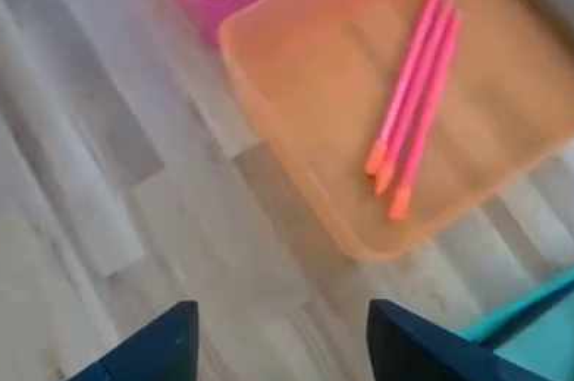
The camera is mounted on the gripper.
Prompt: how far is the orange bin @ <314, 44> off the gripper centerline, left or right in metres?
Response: right 0.046 m

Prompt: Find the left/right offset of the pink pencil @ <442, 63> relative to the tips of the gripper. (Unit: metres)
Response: right 0.142 m

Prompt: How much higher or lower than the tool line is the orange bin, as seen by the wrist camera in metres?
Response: up 0.069 m

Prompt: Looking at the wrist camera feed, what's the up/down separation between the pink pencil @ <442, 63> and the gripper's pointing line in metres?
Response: up 0.055 m

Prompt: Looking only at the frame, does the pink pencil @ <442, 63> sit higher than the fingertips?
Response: yes

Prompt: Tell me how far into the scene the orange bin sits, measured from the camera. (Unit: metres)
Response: 0.378 m

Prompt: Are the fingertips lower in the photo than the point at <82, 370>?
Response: no

